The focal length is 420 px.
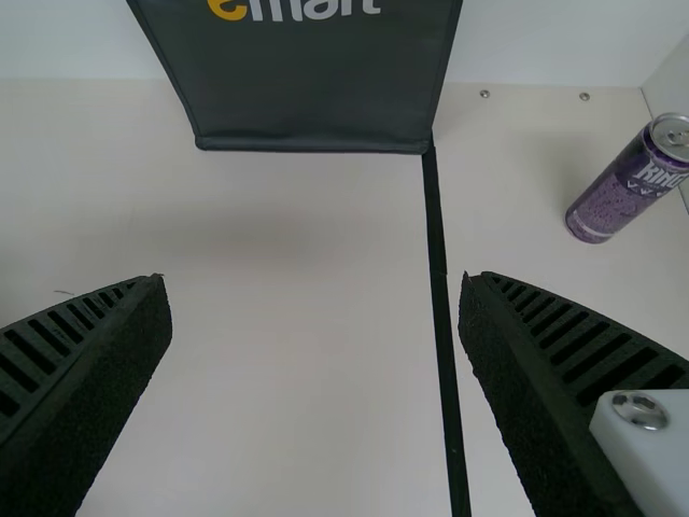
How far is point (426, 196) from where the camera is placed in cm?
51.6

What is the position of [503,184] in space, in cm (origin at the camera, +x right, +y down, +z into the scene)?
(19.6, -9.1, 52.5)

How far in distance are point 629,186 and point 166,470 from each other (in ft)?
1.664

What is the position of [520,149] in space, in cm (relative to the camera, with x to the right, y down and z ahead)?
(22.9, -14.2, 55.0)

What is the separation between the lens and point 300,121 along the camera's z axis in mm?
506

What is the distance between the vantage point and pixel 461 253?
1.584 ft

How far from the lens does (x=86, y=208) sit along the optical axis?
50.1cm

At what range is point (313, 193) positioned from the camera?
515mm

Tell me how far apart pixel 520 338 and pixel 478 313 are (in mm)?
17

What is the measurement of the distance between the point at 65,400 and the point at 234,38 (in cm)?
40.2

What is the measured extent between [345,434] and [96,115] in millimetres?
516

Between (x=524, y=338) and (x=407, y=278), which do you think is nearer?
(x=524, y=338)

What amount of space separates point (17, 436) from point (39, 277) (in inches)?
19.43

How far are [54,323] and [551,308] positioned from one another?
0.343 feet

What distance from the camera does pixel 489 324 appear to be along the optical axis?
3.71 inches

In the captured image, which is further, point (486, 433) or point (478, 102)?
point (478, 102)

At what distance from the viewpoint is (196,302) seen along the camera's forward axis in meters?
0.454

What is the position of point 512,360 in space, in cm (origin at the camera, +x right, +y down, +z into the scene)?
(3.2, 2.0, 8.2)

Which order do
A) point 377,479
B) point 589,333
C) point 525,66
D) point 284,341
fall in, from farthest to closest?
point 525,66 → point 284,341 → point 377,479 → point 589,333

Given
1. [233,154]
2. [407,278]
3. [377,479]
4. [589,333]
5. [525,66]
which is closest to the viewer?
[589,333]

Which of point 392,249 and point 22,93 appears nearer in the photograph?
point 392,249

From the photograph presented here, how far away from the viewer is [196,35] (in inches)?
15.43

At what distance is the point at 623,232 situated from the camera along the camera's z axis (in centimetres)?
50.0
